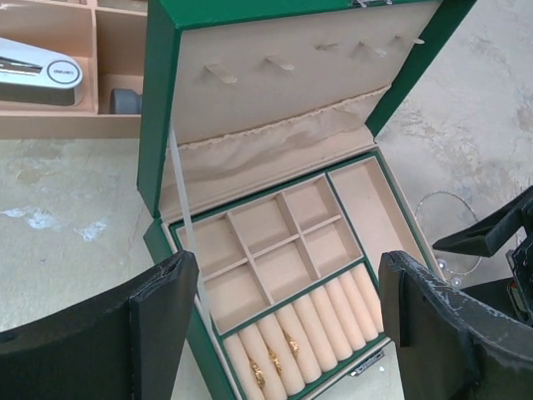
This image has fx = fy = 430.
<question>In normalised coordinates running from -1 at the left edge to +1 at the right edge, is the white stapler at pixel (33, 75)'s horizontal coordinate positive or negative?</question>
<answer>negative</answer>
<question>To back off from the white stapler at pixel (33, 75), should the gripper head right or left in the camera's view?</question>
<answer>right</answer>
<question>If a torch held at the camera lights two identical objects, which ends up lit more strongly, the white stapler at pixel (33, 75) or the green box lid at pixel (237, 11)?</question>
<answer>the green box lid</answer>
